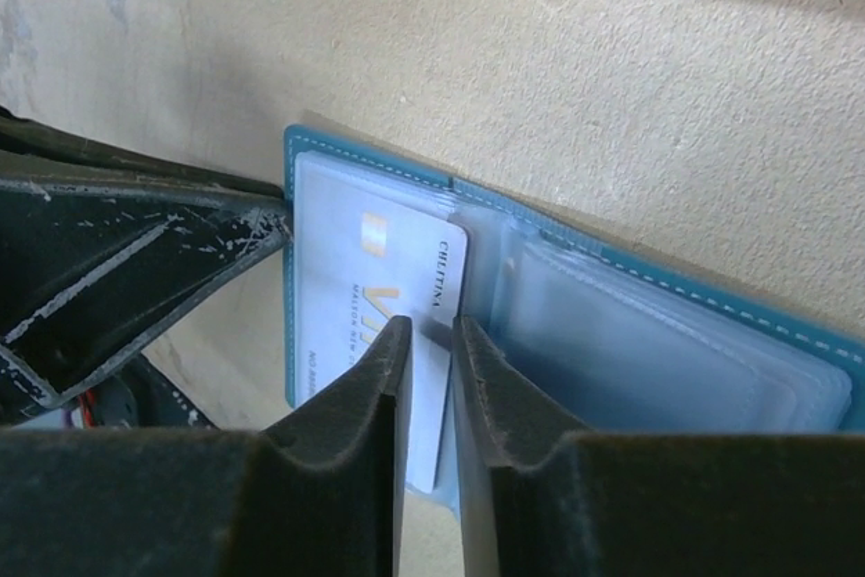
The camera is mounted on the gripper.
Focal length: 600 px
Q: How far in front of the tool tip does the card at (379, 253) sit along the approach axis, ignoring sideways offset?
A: 21 mm
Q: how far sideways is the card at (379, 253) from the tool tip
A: left by 14 mm
